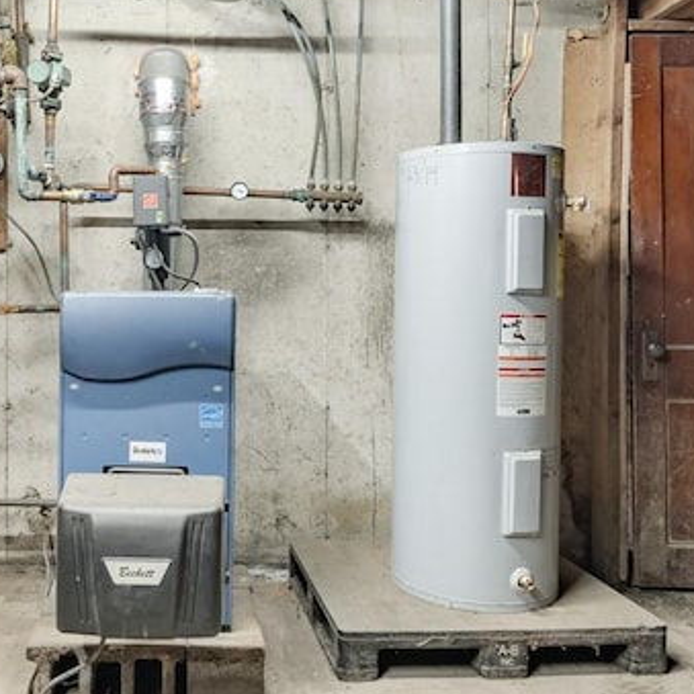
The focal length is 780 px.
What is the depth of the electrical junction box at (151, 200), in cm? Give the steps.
Edge pixels: (151, 174), (151, 227)
Real span ≈ 15.4 cm
Span in pixels = 227 - 174 = 53 px
Distance = focal length · real span / span in pixels = 780 · 15.4 / 53 = 226.6 cm
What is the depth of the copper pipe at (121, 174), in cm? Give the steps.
Edge pixels: (91, 187), (158, 173)
Real span ≈ 22.8 cm
Span in pixels = √((158 - 91)² + (187 - 173)²) = 68 px
Distance = focal length · real span / span in pixels = 780 · 22.8 / 68 = 261.5 cm
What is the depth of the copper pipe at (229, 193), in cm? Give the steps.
Edge pixels: (181, 191), (305, 193)
Real span ≈ 41.3 cm
Span in pixels = √((305 - 181)² + (193 - 191)²) = 124 px
Distance = focal length · real span / span in pixels = 780 · 41.3 / 124 = 259.8 cm
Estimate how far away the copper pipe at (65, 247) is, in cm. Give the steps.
Edge pixels: (64, 202), (64, 293)
Real span ≈ 31.0 cm
Span in pixels = 293 - 202 = 91 px
Distance = focal length · real span / span in pixels = 780 · 31.0 / 91 = 265.7 cm
